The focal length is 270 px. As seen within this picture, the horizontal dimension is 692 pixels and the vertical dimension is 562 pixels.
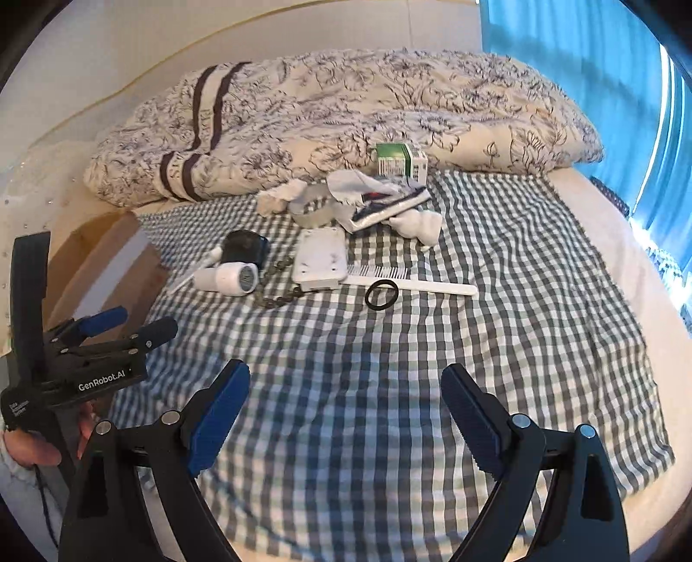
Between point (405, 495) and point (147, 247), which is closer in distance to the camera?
point (405, 495)

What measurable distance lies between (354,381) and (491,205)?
35.1cm

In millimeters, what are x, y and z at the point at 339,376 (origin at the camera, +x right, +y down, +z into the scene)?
(-6, 81, 243)

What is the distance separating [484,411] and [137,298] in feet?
1.40

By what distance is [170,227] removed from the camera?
0.51 meters

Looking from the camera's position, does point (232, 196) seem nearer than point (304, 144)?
No

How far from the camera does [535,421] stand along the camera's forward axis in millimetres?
168

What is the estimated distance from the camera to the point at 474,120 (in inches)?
16.29

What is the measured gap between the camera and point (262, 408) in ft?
0.73

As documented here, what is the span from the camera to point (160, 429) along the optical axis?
0.06 m

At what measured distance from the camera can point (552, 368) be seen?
0.19m

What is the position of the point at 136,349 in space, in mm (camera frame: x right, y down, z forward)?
(-126, 36, 121)

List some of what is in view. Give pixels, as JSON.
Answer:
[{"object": "black ring", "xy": [382, 295]}]

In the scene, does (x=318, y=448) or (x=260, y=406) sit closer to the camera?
(x=318, y=448)

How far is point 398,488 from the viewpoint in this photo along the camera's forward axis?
162 millimetres

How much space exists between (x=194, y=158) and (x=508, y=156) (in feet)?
2.33

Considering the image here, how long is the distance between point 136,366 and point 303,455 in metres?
0.15

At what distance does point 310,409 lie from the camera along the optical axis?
220 mm
